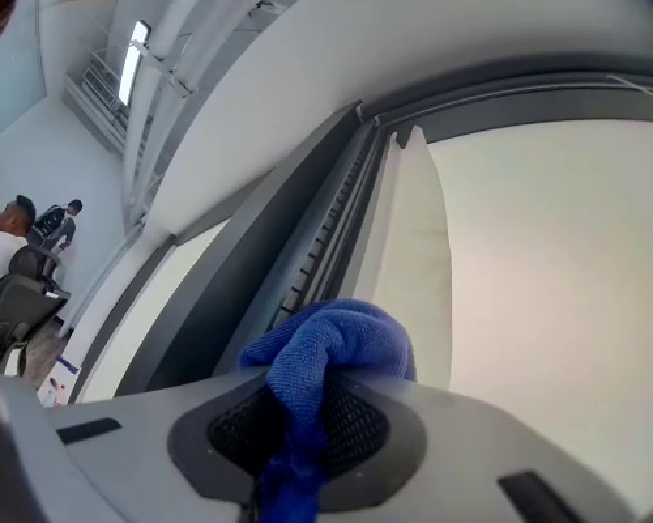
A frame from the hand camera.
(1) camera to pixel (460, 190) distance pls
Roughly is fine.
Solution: 21 cm
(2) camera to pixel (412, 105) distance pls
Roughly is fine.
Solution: 24 cm
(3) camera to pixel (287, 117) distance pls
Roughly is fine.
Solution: 44 cm
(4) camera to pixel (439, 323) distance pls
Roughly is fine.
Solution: 14 cm
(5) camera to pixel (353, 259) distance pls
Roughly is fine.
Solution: 16 cm
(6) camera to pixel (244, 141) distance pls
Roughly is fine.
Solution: 53 cm
